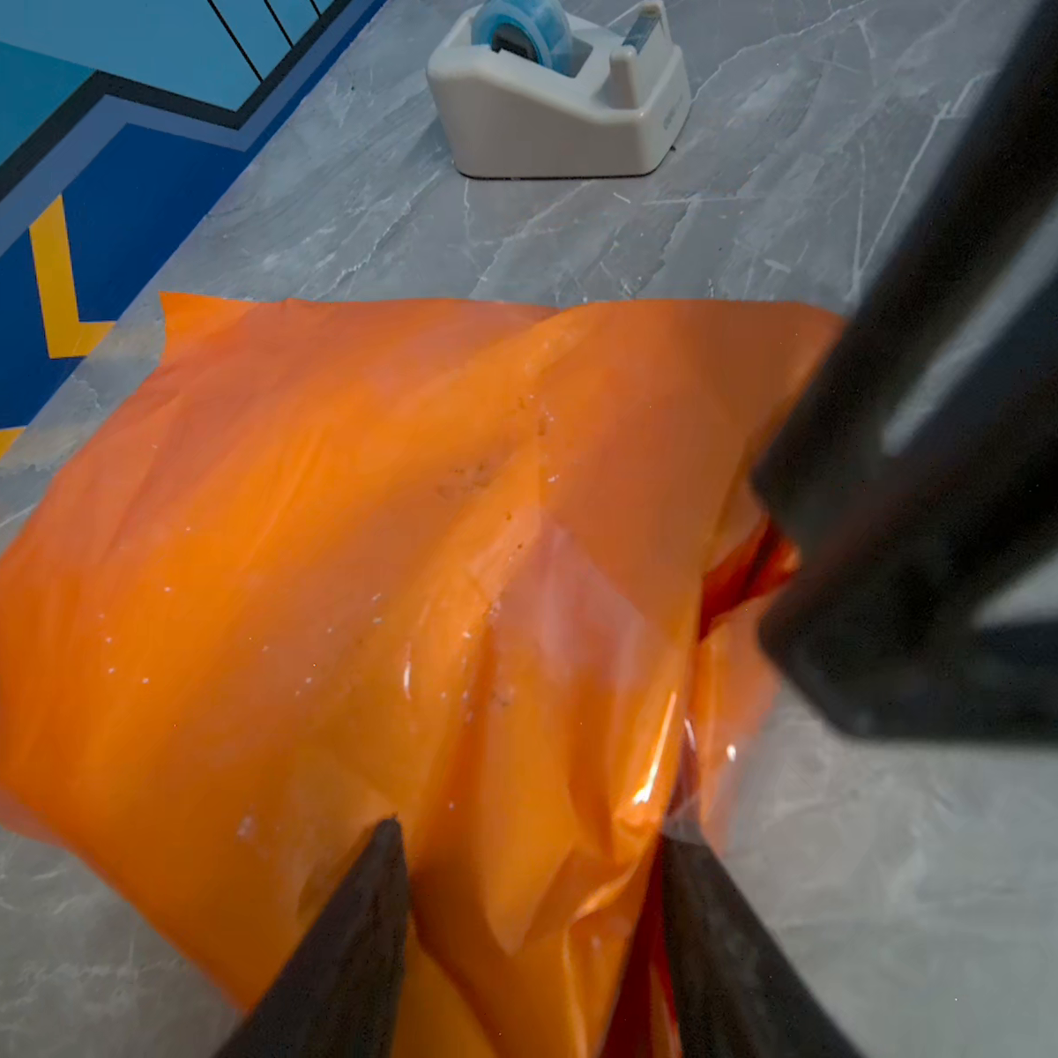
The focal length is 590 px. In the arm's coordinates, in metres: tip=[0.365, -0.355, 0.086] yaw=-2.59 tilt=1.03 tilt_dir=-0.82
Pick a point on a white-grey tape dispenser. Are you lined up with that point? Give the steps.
White-grey tape dispenser: pixel (558, 100)
Where the gripper would land, going straight down: (534, 862)
Gap right in the picture: about 0.002 m
Gap up in the picture: about 0.278 m
Picture right, in the arm's axes = (cos(yaw), sin(yaw)) = (cos(-2.59), sin(-2.59)) = (-0.852, -0.524)
Picture up, in the arm's axes = (-sin(yaw), cos(yaw)) = (0.524, -0.852)
Move = gap right * picture right + gap up * picture up = 0.002 * (-0.852, -0.524) + 0.278 * (0.524, -0.852) = (0.144, -0.238) m
Target = tip + move = (0.365, -0.355) + (0.144, -0.238) = (0.509, -0.593) m
Distance to move = sqrt(0.144^2 + (-0.238)^2) = 0.278 m
Lined up (within 0.02 m)? 0.278 >= 0.02, so no
